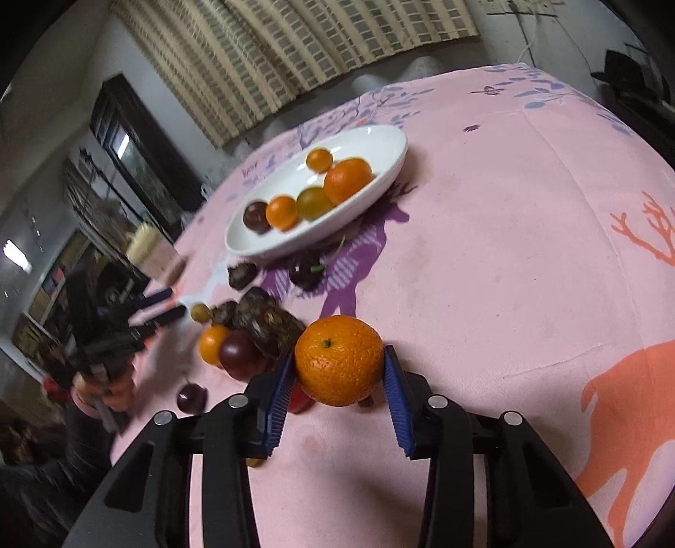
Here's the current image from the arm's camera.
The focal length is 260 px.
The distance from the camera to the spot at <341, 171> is 0.23 meters.
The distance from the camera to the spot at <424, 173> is 0.24 meters.
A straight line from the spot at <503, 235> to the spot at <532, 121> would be 0.20 meters long.
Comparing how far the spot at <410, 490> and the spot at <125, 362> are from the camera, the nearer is the spot at <410, 490>.
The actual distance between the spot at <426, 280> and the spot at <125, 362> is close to 0.30 meters.
